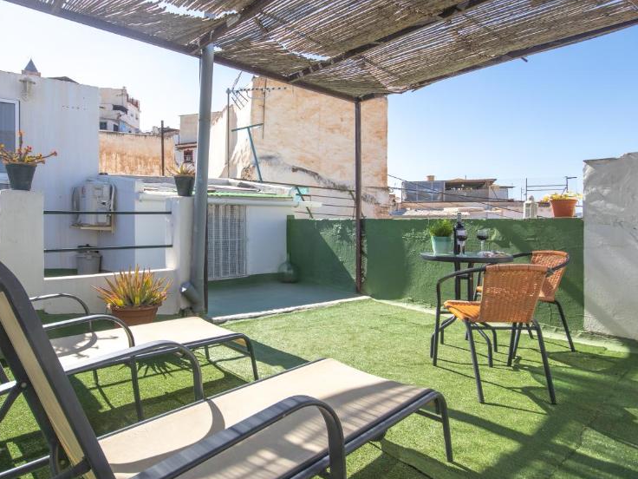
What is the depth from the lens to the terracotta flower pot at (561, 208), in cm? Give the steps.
Edges: (549, 202), (577, 202)
Real size across the line of sight ≈ 30.3 cm
Size in pixels = 577 - 549 = 28 px
Focal length ≈ 450 px
Depth = focal length * real size / size in pixels = 450 * 30.3 / 28 = 487.0 cm
